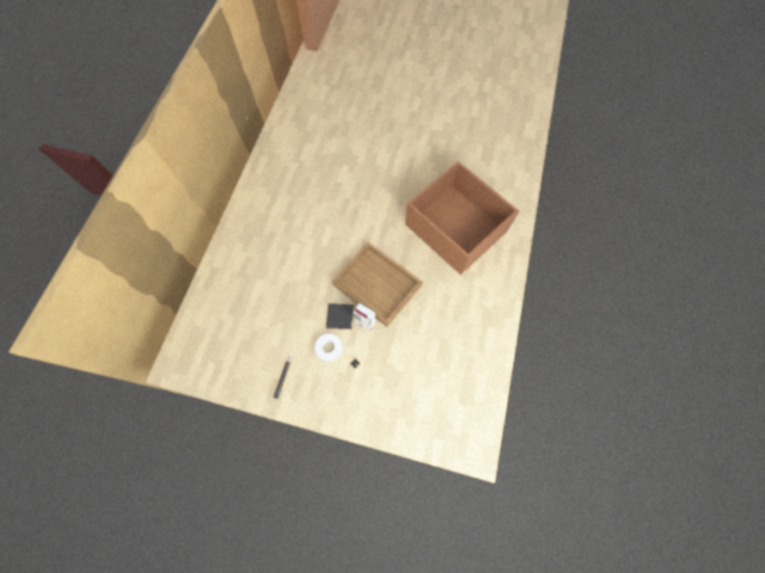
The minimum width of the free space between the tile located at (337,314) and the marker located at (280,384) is 4 in.
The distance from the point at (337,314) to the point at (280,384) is 8 in.
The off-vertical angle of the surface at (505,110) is 90 degrees.
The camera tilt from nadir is 21 degrees.
